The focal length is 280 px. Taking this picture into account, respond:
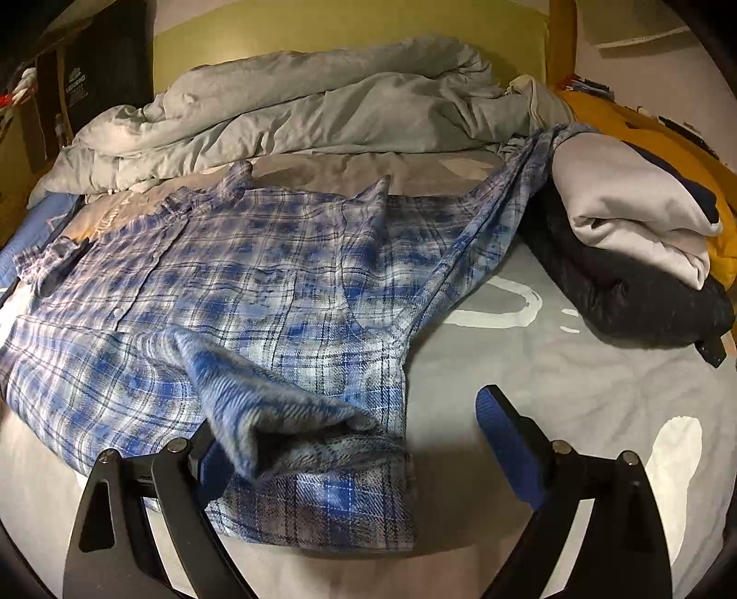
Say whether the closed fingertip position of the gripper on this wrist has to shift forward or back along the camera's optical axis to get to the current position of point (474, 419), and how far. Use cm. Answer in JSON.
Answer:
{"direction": "forward", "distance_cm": 2.6}

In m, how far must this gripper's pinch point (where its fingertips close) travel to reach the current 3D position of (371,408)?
0.037

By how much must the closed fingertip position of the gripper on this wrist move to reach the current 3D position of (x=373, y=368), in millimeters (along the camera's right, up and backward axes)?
(4, -2, -49)

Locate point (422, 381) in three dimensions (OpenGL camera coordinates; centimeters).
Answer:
(3.6, -4.7, -17.6)

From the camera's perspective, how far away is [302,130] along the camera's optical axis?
0.482 meters

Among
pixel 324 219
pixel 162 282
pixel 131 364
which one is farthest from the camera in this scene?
pixel 324 219

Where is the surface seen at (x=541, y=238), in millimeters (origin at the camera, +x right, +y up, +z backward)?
(184, 73, -251)

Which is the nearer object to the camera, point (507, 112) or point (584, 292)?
point (584, 292)

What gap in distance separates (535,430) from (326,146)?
22.97 inches

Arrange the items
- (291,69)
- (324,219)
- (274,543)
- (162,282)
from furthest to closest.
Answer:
(291,69) → (324,219) → (162,282) → (274,543)

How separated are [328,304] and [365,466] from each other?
0.435 ft

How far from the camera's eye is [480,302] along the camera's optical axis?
0.724ft

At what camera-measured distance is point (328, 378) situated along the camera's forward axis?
17.8 cm

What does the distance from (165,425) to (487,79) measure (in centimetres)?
100.7

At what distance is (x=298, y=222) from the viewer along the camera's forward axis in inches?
12.81

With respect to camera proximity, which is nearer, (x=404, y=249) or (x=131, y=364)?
(x=131, y=364)

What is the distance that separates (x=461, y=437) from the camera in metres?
0.149

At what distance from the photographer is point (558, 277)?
0.749 ft

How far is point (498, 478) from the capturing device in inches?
5.04

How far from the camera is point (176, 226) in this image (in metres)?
0.346

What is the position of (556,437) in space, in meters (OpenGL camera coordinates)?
(0.122, -0.083, -0.138)

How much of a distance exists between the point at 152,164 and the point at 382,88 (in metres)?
0.573

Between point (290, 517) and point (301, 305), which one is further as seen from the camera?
point (301, 305)

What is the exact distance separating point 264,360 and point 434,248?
18.7cm

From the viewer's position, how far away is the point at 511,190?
23.3 centimetres

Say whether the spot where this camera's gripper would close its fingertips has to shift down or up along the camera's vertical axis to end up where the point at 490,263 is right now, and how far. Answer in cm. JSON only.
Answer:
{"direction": "up", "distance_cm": 7.5}

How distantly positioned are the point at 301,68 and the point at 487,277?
59.2 cm
